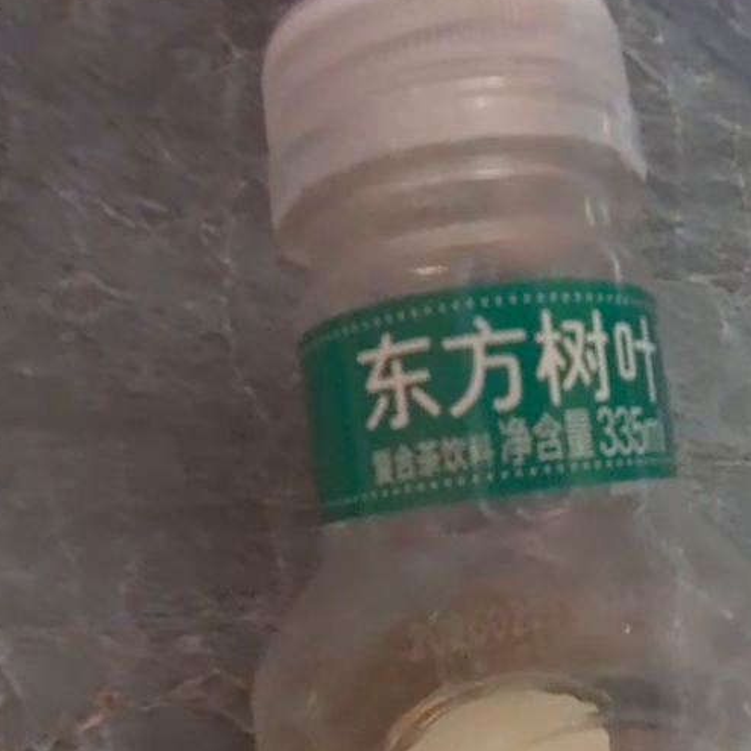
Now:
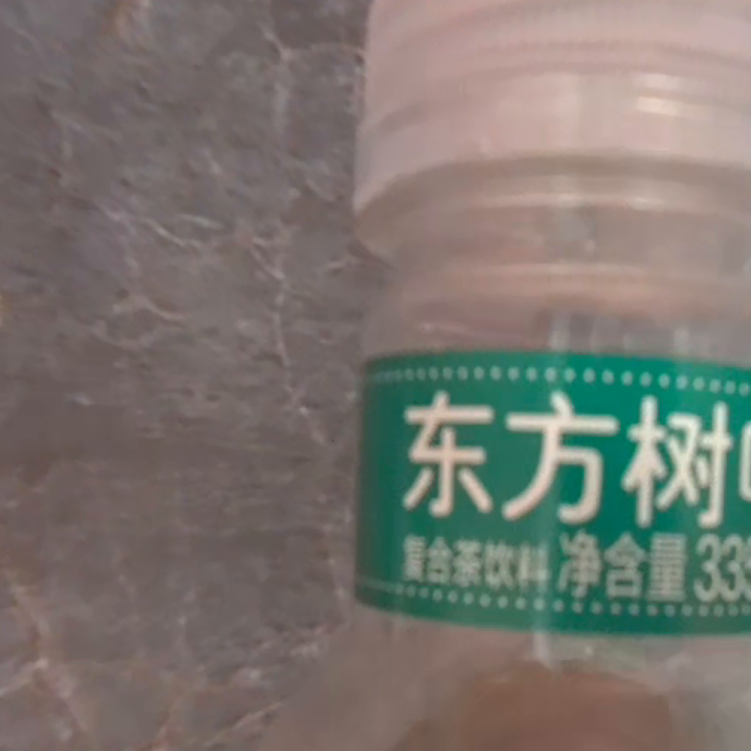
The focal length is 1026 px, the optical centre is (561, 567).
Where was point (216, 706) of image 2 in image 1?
[155, 672]
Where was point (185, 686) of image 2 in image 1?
[124, 652]
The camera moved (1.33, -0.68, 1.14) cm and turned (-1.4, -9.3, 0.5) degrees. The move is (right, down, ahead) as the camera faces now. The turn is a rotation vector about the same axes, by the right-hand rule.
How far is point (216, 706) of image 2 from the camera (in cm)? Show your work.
Match in image 1: (155, 672)
Lens distortion: small, but non-square pixels can throw off triangulation
Depth ≈ 13.2 cm
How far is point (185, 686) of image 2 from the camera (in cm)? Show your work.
Match in image 1: (124, 652)
Lens distortion: small
Without the rotation = (124, 652) rotated by (1.4, 9.3, -0.5) degrees = (311, 626)
Parallax in x = 311 − 185 = 126 px
Pixels from centre = 311 − 561 = -250 px
Depth = (focal length × move right − pixels from centre × move ahead) ÷ parallax = (1026 × 1.33 − (-250) × 1.14) ÷ 126 = (1364.58 − (-285)) ÷ 126 = 1649.58 ÷ 126 = 13.1 cm
